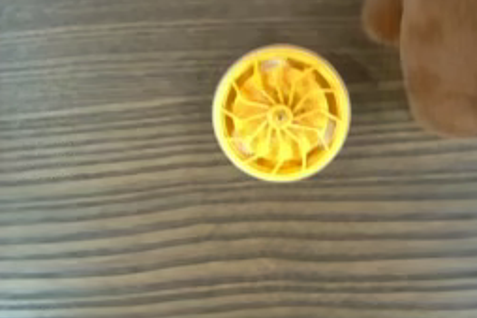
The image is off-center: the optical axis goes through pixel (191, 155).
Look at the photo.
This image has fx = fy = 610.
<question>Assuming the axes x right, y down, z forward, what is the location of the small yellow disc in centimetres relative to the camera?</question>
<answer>(3.4, -1.9, 22.7)</answer>
